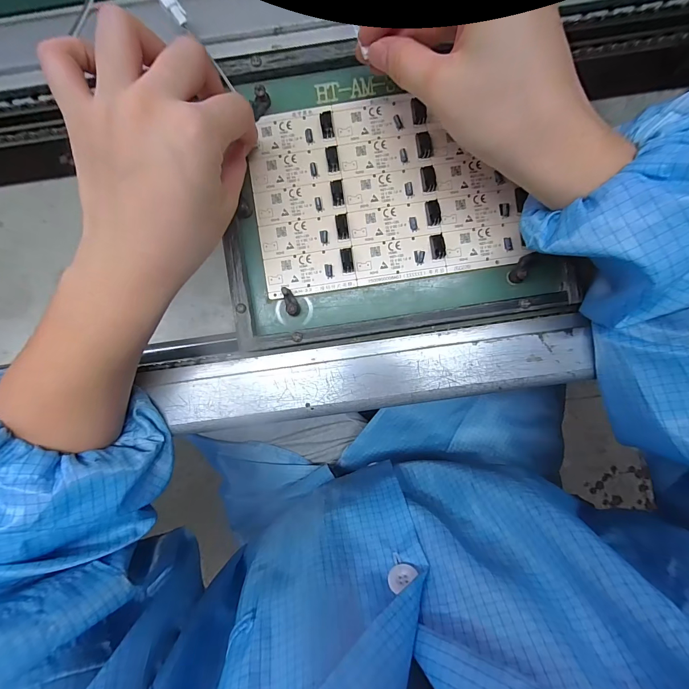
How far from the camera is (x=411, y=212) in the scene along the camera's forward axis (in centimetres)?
23.8

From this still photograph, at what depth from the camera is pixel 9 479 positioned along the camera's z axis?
0.17 metres

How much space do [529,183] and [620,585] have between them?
8.16 inches

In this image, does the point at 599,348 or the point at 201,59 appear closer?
the point at 201,59

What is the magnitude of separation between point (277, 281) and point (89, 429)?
145 mm

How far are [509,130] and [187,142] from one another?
0.517 ft

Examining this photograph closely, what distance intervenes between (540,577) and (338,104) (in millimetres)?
334

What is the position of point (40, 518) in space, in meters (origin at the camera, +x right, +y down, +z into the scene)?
(-0.153, 0.087, 0.167)

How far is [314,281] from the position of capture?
0.24 m

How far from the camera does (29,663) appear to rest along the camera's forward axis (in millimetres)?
166

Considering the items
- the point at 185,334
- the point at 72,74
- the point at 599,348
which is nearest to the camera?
the point at 72,74

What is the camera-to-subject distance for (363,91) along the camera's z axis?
23.7cm

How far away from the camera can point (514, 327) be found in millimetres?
233

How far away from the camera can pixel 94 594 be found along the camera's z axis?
0.20 metres

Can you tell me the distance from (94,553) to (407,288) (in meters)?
0.27

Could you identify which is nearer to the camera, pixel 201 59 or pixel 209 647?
pixel 201 59

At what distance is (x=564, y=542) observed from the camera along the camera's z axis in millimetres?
192

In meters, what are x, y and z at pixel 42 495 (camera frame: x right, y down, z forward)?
(-0.150, 0.075, 0.165)

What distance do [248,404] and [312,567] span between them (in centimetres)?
11.8

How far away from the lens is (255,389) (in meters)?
0.23

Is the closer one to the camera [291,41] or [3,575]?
[3,575]

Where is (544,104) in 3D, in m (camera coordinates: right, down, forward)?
(0.095, -0.114, 0.158)

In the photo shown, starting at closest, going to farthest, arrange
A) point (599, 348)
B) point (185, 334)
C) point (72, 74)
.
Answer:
1. point (72, 74)
2. point (599, 348)
3. point (185, 334)
